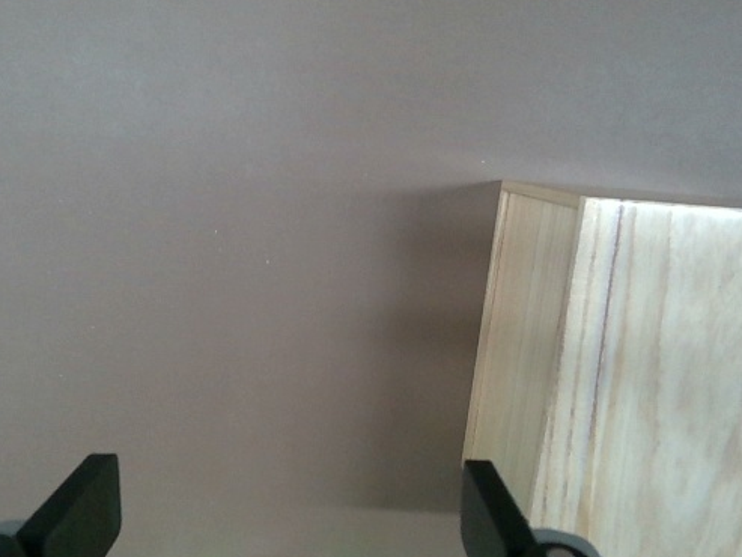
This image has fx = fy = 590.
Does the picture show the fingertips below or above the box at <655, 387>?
below

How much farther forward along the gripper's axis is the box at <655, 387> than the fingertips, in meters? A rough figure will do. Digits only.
0.30

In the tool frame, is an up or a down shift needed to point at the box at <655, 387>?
down

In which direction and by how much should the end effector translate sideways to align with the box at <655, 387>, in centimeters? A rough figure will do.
right 27

